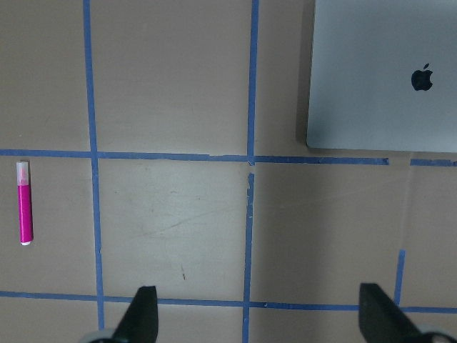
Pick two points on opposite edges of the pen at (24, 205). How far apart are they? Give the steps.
Actual size ~ 13.3 cm
Edge pixels: (22, 161), (26, 244)
Apparent size = sqrt((26 - 22)**2 + (244 - 161)**2) = 83 px
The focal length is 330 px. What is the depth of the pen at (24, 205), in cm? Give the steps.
Distance from the camera = focal length * actual size / apparent size = 330 * 13.3 / 83 = 52.9 cm
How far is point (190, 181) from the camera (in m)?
0.509
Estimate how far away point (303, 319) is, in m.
0.540
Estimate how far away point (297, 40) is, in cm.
46.9
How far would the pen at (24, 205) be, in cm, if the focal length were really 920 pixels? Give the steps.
Distance from the camera = focal length * actual size / apparent size = 920 * 13.3 / 83 = 147.4 cm
